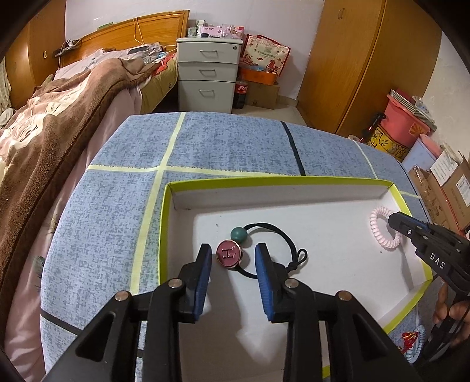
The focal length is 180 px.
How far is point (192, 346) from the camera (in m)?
0.09
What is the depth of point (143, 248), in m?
0.13
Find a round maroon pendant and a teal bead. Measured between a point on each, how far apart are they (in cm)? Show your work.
Round maroon pendant: pixel (229, 252), depth ≈ 12.6 cm
Teal bead: pixel (238, 234), depth ≈ 13.2 cm
Offset across the image ≈ 1.4 cm
Depth offset = 13.2 − 12.6 = 0.6 cm
Total distance = √(offset across the image² + depth offset²) = √(1.4² + 0.6²) = 1.5 cm
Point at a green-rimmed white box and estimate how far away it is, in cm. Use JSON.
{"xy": [323, 214], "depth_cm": 16.6}
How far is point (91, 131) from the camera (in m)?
0.35
